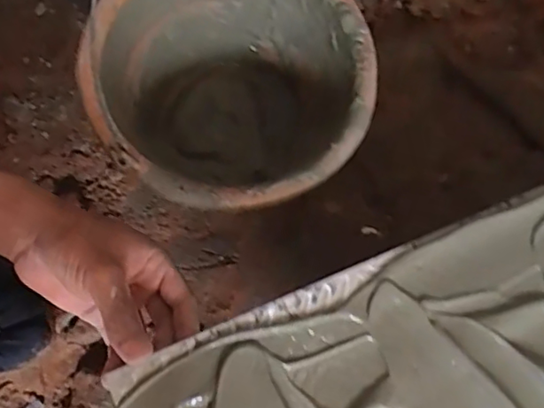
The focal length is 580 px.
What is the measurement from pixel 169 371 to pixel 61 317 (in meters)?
0.247

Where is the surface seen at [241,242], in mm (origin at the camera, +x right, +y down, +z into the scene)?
(-34, 41, 631)

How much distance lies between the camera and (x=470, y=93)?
0.702 meters

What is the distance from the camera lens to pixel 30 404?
57.6 centimetres

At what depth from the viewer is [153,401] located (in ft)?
1.226

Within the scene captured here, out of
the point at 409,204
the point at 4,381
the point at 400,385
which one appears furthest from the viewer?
the point at 409,204

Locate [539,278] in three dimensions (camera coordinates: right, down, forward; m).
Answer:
(0.190, 0.054, 0.435)

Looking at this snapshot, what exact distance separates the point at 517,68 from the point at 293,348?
486 millimetres

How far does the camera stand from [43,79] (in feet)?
2.218

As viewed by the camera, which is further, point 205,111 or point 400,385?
point 205,111

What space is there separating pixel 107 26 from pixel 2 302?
29.3cm

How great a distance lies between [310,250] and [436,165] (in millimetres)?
171

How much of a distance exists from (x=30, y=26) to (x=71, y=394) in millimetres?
430

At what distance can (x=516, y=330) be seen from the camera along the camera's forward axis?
16.25 inches

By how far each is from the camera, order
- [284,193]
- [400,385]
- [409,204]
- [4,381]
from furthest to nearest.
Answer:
[409,204] > [4,381] > [284,193] > [400,385]

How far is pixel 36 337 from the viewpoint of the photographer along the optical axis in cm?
55.3

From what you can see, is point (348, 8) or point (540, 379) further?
point (348, 8)

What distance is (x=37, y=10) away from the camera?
69.6 cm

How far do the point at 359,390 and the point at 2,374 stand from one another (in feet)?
1.273

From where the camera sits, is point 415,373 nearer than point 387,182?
Yes

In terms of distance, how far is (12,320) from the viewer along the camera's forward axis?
559 mm

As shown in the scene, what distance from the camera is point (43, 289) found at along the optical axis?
0.414 meters

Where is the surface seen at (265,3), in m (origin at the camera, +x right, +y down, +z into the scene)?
(-0.007, -0.199, 0.583)
